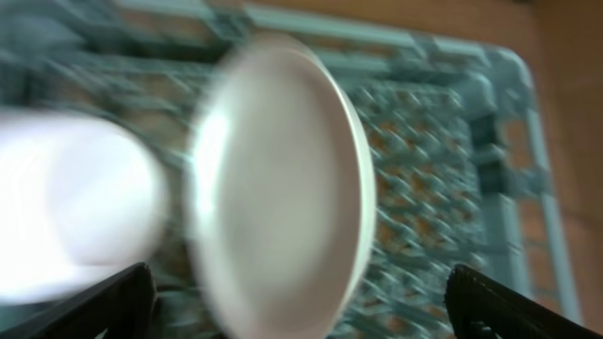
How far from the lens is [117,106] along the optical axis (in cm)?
26.8

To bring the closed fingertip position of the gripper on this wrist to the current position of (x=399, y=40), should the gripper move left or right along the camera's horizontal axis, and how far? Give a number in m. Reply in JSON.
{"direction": "right", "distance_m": 0.091}

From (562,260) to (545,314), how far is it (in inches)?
12.94

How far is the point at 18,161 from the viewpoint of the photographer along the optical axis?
14.7 cm

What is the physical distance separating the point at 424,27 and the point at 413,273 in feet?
1.100

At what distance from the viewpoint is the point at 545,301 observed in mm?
318

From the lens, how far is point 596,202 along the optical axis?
465 millimetres

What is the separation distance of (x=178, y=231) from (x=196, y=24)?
0.174 meters

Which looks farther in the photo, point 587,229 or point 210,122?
point 587,229

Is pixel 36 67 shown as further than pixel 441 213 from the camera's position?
No

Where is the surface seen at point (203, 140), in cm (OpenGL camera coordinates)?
(-6.8, 1.9, -21.7)

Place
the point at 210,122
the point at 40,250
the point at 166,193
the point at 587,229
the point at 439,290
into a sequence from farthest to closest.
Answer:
the point at 587,229
the point at 439,290
the point at 166,193
the point at 210,122
the point at 40,250

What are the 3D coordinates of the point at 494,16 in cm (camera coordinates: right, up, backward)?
(31.6, 24.5, -48.9)

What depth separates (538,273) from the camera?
1.068 feet

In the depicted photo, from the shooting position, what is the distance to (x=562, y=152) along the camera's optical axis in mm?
492

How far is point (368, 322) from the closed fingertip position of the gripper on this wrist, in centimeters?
24.8

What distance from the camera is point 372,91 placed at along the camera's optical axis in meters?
0.351

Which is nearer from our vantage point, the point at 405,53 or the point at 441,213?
the point at 405,53

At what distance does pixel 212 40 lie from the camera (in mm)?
258

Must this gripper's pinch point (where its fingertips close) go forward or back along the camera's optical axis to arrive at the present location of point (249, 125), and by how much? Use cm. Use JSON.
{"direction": "forward", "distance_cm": 10.3}

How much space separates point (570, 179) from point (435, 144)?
301 millimetres

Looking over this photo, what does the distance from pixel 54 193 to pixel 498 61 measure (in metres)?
0.411

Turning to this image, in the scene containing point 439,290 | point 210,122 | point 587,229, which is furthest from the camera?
point 587,229

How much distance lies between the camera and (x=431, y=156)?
0.363m

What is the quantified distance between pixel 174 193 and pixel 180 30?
0.453 feet

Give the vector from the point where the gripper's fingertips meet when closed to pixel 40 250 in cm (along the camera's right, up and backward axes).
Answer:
(-12.6, -0.5, -5.3)

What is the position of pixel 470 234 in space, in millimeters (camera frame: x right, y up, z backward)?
(205, -80, -362)
